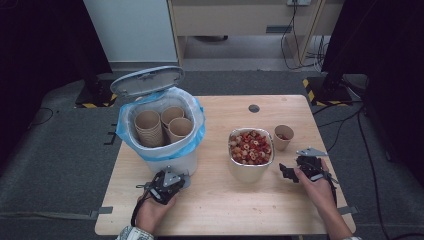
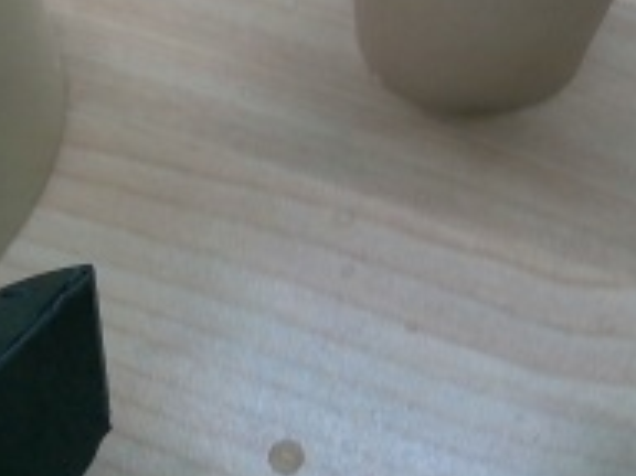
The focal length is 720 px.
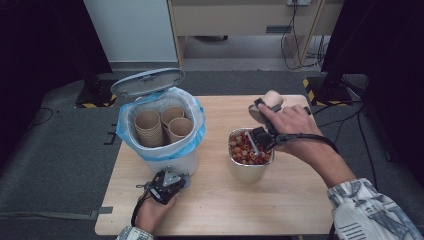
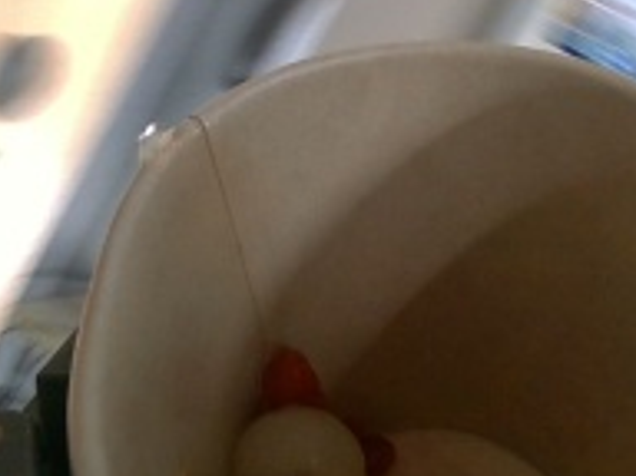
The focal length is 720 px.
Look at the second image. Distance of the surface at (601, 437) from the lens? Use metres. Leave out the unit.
0.119
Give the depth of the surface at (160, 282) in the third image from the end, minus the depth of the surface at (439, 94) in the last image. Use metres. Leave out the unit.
0.041
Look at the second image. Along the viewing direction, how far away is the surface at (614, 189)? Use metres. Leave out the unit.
0.144
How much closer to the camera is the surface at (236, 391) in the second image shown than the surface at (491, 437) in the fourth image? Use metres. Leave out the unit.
0.024
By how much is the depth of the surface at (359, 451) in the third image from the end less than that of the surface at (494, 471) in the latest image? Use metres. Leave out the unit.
0.025
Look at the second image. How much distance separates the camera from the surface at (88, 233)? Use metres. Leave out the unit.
0.144
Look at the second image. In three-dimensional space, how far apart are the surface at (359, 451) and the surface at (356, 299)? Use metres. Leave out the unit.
0.028
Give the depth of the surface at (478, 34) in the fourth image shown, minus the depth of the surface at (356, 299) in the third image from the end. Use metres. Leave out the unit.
1.279
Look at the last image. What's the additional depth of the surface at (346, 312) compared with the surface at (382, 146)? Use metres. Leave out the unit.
0.026
